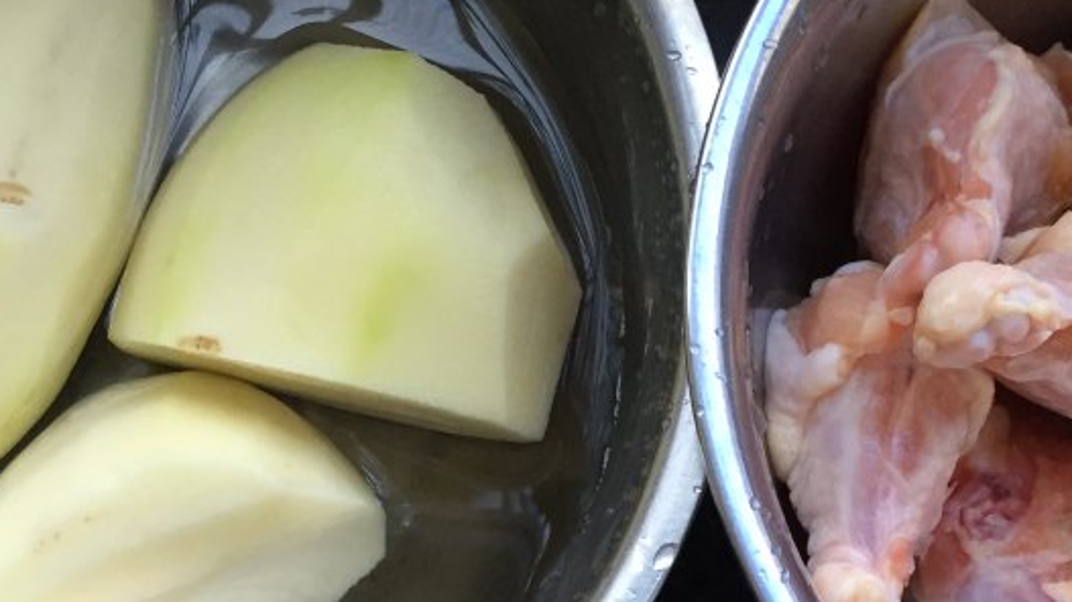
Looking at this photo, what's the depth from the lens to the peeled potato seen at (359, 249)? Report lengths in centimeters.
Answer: About 46.7 cm.
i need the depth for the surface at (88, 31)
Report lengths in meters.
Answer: About 0.483 m.
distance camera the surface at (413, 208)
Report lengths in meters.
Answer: About 0.468 m.
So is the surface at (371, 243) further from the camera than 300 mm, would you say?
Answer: Yep.
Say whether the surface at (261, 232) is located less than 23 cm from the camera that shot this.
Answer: Nope.
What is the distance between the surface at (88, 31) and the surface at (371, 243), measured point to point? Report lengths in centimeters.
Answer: About 7.3 cm.
